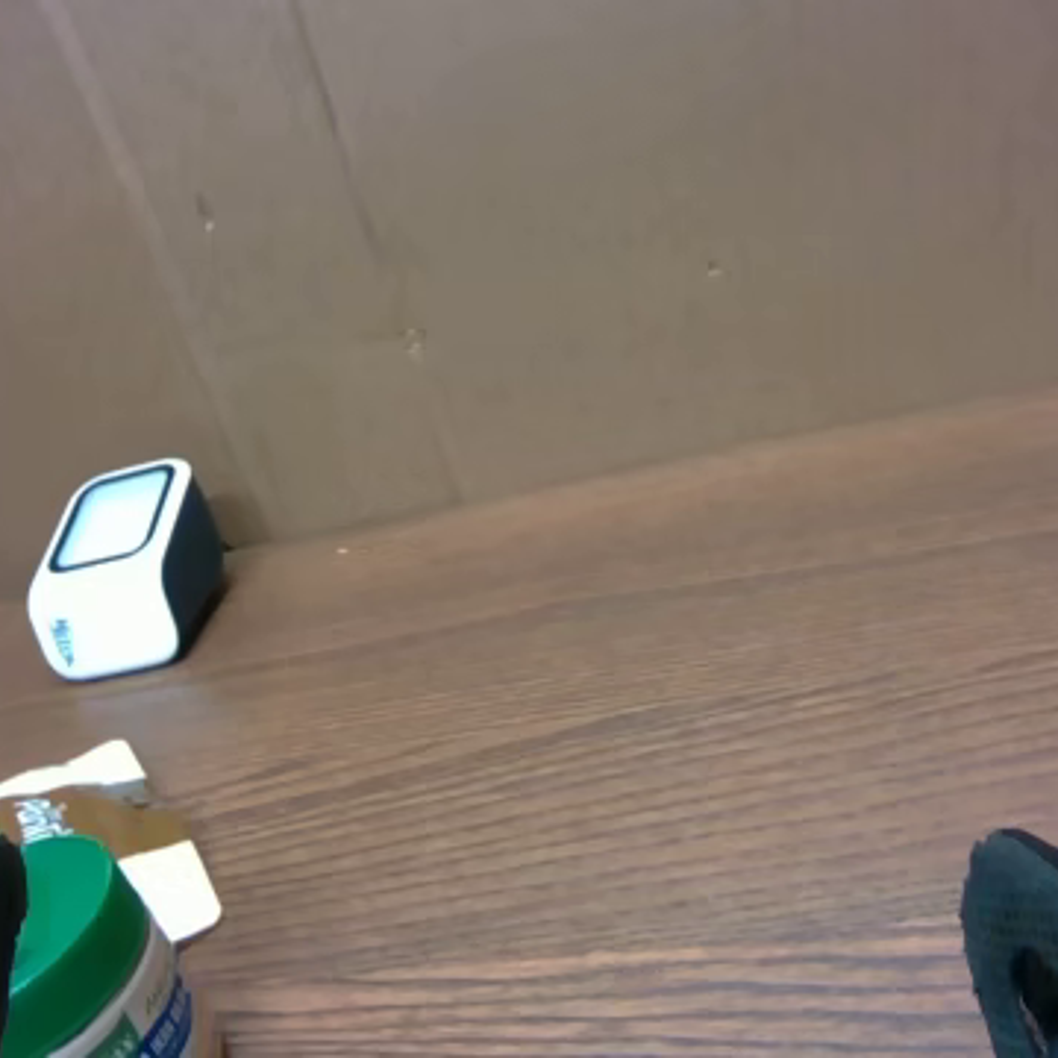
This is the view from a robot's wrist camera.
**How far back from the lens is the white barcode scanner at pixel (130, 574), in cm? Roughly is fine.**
55 centimetres.

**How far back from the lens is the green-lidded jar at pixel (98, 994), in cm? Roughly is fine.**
25 centimetres.

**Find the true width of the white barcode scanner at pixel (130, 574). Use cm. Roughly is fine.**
12 centimetres.

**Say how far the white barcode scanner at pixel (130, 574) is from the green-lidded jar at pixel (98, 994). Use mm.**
330 millimetres.

